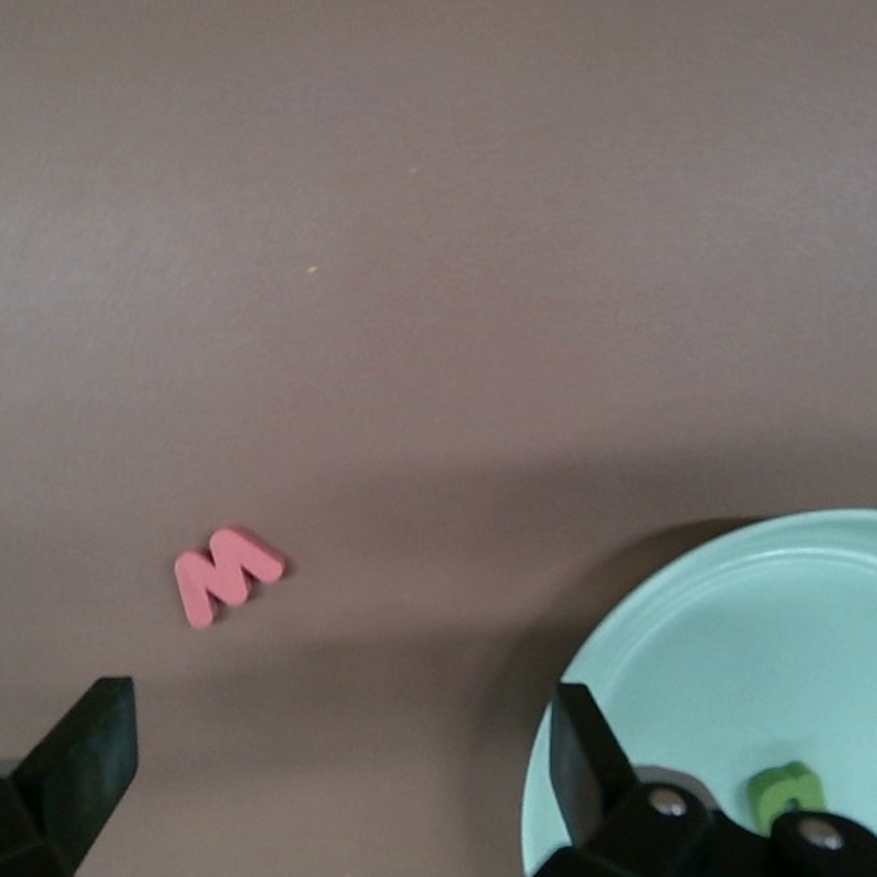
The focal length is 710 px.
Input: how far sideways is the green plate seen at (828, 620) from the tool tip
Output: right: 158 millimetres
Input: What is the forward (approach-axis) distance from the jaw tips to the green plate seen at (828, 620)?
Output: around 72 millimetres
